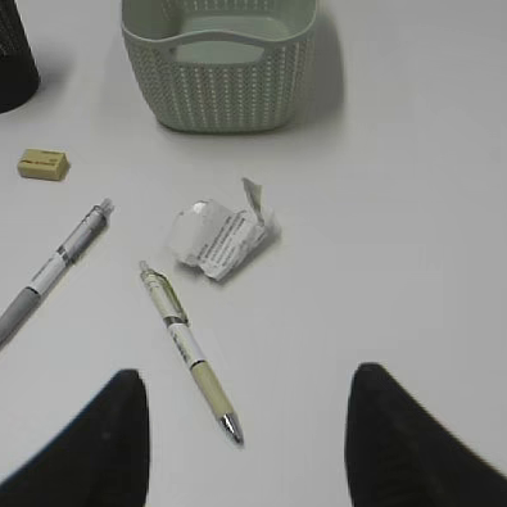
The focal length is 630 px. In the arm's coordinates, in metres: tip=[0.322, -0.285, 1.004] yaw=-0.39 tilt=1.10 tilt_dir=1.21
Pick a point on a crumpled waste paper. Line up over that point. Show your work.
Crumpled waste paper: pixel (222, 239)
Spot straight below the gripper: below the picture
Error right in the picture ≈ -0.025 m
Error up in the picture ≈ 0.234 m
Picture right, in the arm's axes = (cos(yaw), sin(yaw)) = (cos(-0.39), sin(-0.39)) = (0.925, -0.380)
Picture up, in the arm's axes = (-sin(yaw), cos(yaw)) = (0.380, 0.925)
Move = error right · picture right + error up · picture up = -0.025 · (0.925, -0.380) + 0.234 · (0.380, 0.925) = (0.066, 0.226) m
Goal = tip + move = (0.322, -0.285) + (0.066, 0.226) = (0.388, -0.059) m
Distance to move = √(0.066² + 0.226²) = 0.235 m
Lined up before moving (within 0.02 m)? 0.235 ≥ 0.02, so no
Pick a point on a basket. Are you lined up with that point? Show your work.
Basket: pixel (227, 90)
Spot straight below the gripper: below the picture
Error right in the picture ≈ -0.020 m
Error up in the picture ≈ 0.357 m
Picture right, in the arm's axes = (cos(yaw), sin(yaw)) = (cos(-0.39), sin(-0.39)) = (0.925, -0.380)
Picture up, in the arm's axes = (-sin(yaw), cos(yaw)) = (0.380, 0.925)
Move = error right · picture right + error up · picture up = -0.020 · (0.925, -0.380) + 0.357 · (0.380, 0.925) = (0.117, 0.338) m
Goal = tip + move = (0.322, -0.285) + (0.117, 0.338) = (0.439, 0.053) m
Distance to move = √(0.117² + 0.338²) = 0.358 m
Lined up (within 0.02 m)? 0.358 ≥ 0.02, so no
